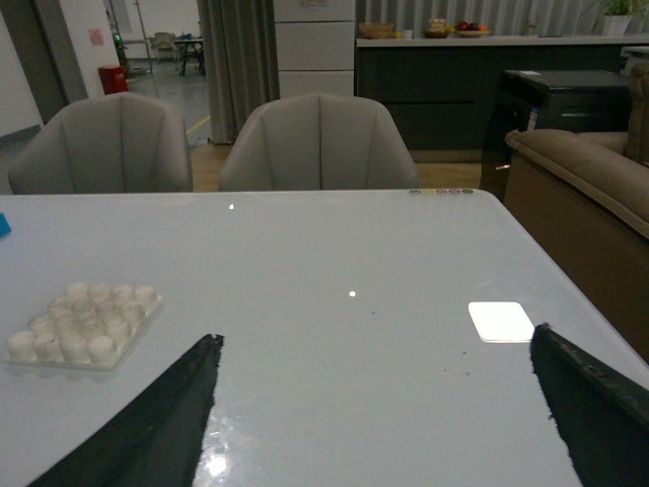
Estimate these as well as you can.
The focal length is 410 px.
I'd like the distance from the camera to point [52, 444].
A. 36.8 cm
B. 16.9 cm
A. 36.8 cm
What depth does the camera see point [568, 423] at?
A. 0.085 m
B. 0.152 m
A. 0.085 m
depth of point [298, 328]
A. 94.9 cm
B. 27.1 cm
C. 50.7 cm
C. 50.7 cm
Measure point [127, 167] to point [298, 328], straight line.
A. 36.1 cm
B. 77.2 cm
B. 77.2 cm
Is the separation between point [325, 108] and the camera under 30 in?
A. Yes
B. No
B. No
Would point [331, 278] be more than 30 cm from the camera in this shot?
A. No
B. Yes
B. Yes
